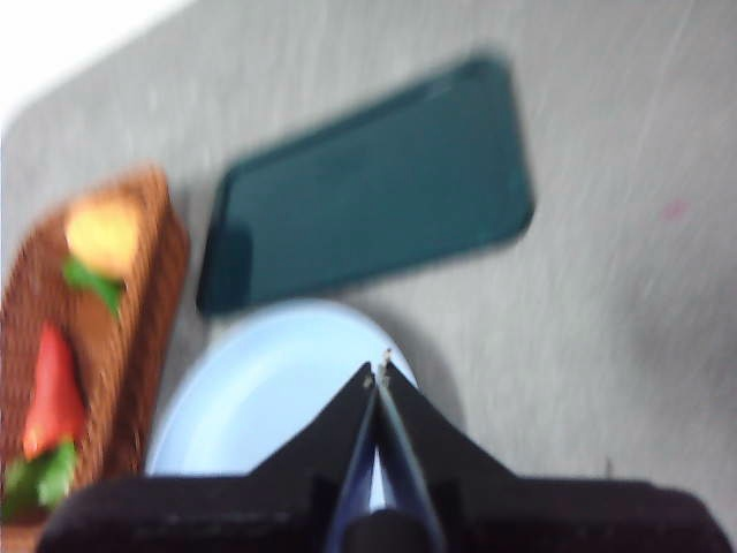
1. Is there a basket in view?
Yes, there is.
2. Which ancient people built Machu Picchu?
The Incas.
3. How far away does the blue plate @ (x=266, y=393) sit from the point where this was shot? Round it.
35 centimeters
4. Which has the lower depth value, the spot at (x=89, y=210) or the spot at (x=113, y=525)?
the spot at (x=113, y=525)
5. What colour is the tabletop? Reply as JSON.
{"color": "grey"}
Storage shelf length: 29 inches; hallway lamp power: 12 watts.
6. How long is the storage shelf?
The storage shelf is 29 inches long.
7. How far is the blue plate @ (x=266, y=393) to the spot at (x=390, y=324)? Round it.
10 centimeters
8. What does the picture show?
A blurry view past dark gripper jaws shows a pale round plate, a dark green tray and a brown basket of colourful items on a grey surface.
9. the depth at the point @ (x=57, y=386)? Round it.
43 centimeters
